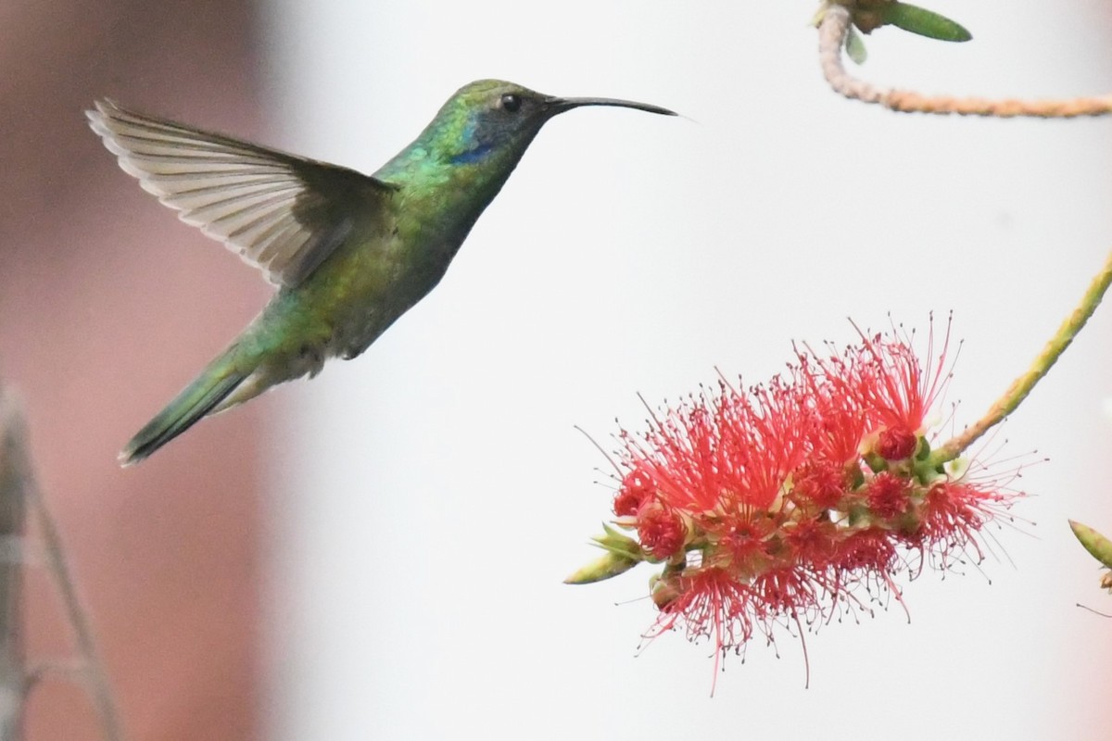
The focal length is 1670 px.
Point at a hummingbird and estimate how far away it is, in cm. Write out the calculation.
Pixel: (326, 232)
Edges: (121, 453), (660, 106)
Apparent size = √((660 - 121)² + (453 - 106)²) = 641 px
Actual size ≈ 11.0 cm
Distance = focal length × actual size / apparent size = 1670 × 11.0 / 641 = 28.7 cm
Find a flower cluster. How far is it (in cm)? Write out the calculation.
Pixel: (795, 494)
Edges: (568, 580), (928, 446)
Apparent size = √((928 - 568)² + (580 - 446)²) = 384 px
Actual size ≈ 5.7 cm
Distance = focal length × actual size / apparent size = 1670 × 5.7 / 384 = 24.8 cm
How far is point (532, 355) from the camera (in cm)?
36.0
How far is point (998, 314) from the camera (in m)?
0.37
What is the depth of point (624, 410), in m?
0.36
